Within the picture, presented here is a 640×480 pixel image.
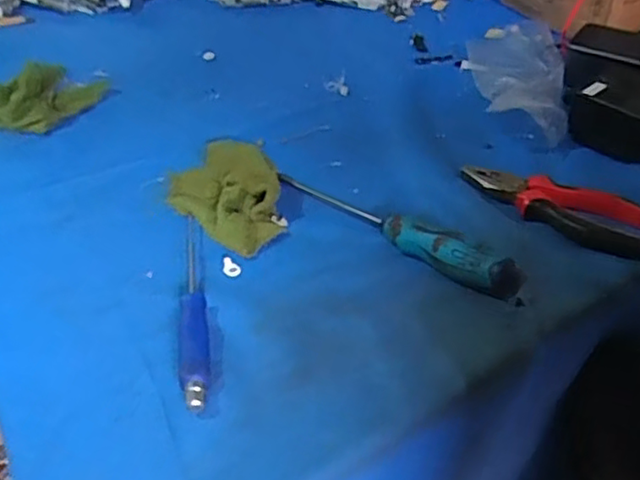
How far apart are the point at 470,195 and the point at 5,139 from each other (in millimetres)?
464

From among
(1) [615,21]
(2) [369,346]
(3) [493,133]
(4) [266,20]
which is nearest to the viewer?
(2) [369,346]

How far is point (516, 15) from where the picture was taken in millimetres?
780

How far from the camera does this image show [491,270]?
0.432 meters

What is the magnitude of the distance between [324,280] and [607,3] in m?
0.464

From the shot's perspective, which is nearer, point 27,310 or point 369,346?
point 369,346

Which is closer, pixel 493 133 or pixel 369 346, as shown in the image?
pixel 369 346

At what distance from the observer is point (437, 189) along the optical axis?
52.2 centimetres

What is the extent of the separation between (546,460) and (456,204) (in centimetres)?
28.2

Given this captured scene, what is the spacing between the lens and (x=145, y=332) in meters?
0.449

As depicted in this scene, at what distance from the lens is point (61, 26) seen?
0.868m

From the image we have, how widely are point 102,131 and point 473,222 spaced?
0.400m

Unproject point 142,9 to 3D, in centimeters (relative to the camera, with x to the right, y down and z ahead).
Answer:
(-24.2, -31.5, 89.9)

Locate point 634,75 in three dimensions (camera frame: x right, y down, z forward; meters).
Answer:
(0.289, -0.151, 0.576)

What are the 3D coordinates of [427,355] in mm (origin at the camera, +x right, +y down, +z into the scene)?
(69, 74, 409)

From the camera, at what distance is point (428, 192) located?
0.520 m

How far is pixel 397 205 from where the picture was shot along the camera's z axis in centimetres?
51.3

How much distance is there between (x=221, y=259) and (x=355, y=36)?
39.3 centimetres

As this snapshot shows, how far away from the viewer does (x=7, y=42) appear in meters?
0.847

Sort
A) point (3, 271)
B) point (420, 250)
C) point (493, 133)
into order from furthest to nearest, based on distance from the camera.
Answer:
1. point (493, 133)
2. point (3, 271)
3. point (420, 250)

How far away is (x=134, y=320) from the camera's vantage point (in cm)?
46.0

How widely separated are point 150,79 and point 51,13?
0.272 m
